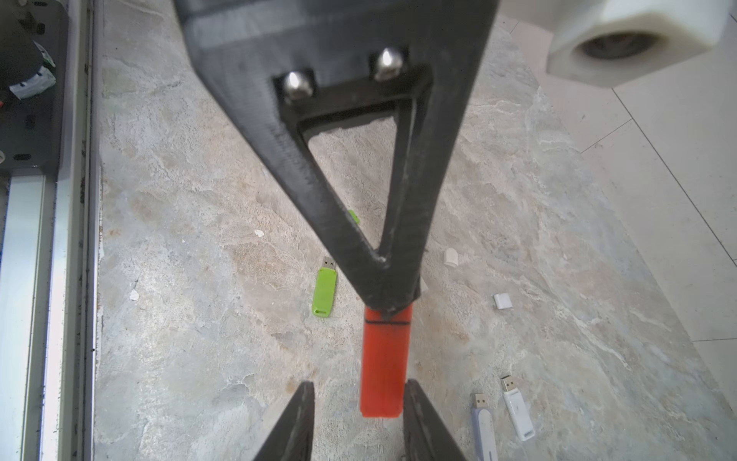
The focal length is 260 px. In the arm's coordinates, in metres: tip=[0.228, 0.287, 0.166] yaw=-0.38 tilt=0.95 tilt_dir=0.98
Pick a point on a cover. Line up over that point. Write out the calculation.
Cover: pixel (385, 367)
Where the gripper would land: (358, 391)
Offset right in the picture ≈ 0.008 m
Offset up in the picture ≈ 0.007 m
Picture right, in the arm's axes = (cos(yaw), sin(yaw)) = (cos(-0.38), sin(-0.38)) = (0.929, -0.371)
Picture up, in the arm's axes = (-sin(yaw), cos(yaw)) = (0.371, 0.929)
Move = offset right × picture right + offset up × picture up = 0.008 × (0.929, -0.371) + 0.007 × (0.371, 0.929) = (0.010, 0.004) m
Target = tip + move = (0.228, 0.287) + (0.010, 0.004) = (0.238, 0.291) m
Distance to move = √(0.010² + 0.004²) = 0.011 m
Lined up before moving (within 0.02 m)? 0.011 < 0.02, so yes
